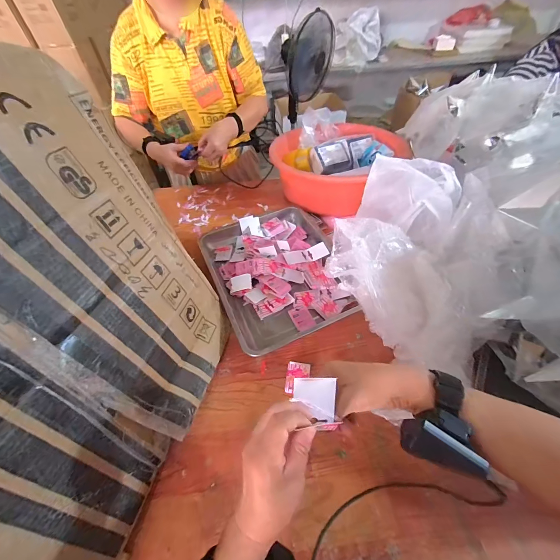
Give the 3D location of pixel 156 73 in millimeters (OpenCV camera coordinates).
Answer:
(-403, -673, 900)

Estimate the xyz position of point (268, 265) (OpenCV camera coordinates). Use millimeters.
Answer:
(-30, -39, 754)

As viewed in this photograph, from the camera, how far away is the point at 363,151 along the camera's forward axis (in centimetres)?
100.8

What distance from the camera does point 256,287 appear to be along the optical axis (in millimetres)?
731

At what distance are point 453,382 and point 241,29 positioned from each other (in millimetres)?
1131

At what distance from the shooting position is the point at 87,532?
0.377 m

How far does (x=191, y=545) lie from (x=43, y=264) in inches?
18.60

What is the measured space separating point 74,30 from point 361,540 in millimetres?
2882

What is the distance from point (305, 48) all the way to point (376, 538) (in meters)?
2.034

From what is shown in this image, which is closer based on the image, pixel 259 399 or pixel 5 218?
pixel 5 218

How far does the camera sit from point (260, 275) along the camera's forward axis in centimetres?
75.1

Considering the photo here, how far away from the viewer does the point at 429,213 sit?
1.959 feet

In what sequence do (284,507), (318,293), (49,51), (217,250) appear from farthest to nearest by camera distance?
(49,51), (217,250), (318,293), (284,507)

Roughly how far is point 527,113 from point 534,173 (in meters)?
0.222

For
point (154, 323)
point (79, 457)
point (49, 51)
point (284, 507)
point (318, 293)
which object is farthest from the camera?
point (49, 51)

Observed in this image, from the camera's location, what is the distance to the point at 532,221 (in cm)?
53.5

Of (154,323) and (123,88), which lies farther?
(123,88)

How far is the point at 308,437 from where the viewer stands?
0.280 meters

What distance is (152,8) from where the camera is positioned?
843 mm

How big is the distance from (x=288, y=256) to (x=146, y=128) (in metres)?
0.730

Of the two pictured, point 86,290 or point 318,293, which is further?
point 318,293

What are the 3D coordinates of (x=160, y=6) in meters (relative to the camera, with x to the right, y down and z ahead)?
(-0.365, -0.834, 0.844)

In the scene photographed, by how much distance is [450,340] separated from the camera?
503mm
